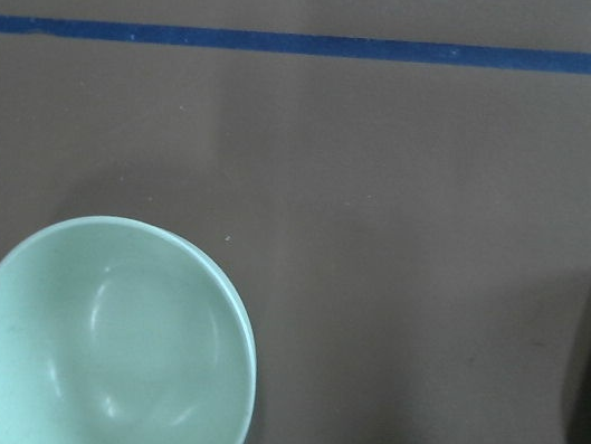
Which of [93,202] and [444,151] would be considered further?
[93,202]

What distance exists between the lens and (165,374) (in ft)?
0.919

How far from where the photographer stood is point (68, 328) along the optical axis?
0.935 feet

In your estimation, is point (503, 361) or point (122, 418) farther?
point (122, 418)

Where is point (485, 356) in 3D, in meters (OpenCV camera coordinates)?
(0.095, 0.067, 0.260)

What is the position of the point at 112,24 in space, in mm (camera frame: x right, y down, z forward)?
(-99, -107, 278)

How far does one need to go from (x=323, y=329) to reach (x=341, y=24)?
15.8 cm

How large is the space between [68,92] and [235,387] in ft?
0.600

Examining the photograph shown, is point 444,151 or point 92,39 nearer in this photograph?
point 444,151

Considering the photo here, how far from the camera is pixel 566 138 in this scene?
0.247 meters

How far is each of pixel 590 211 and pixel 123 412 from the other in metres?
0.261

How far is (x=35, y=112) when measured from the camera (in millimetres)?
289

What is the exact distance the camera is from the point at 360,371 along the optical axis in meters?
0.271

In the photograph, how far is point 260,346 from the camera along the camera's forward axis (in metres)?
0.280

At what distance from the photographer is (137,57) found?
0.278 metres

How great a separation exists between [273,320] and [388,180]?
0.095 meters

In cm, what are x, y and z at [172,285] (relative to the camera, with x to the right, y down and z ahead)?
(-6.4, 3.3, 27.4)

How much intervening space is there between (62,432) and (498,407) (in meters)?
0.225

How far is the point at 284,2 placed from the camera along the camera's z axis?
26.3 cm

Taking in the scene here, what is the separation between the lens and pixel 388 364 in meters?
0.269

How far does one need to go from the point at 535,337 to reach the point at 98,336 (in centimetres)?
22.7
